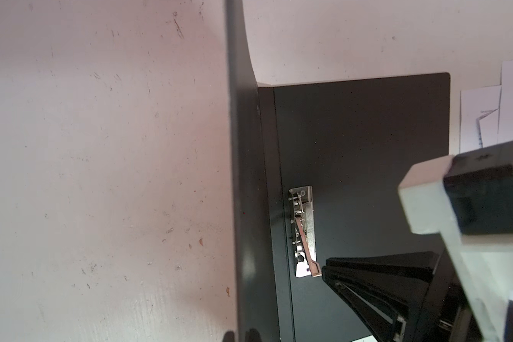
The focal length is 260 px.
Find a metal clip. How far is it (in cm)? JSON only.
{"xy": [300, 195], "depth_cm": 29.1}
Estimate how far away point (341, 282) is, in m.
0.210
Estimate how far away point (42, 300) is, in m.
0.248
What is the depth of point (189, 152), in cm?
25.9
